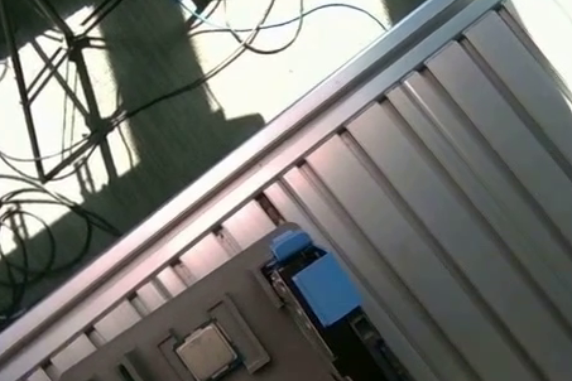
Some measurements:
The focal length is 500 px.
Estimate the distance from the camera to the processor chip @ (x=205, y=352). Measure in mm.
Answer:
347 mm
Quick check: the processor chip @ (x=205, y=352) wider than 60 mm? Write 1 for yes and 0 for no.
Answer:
0
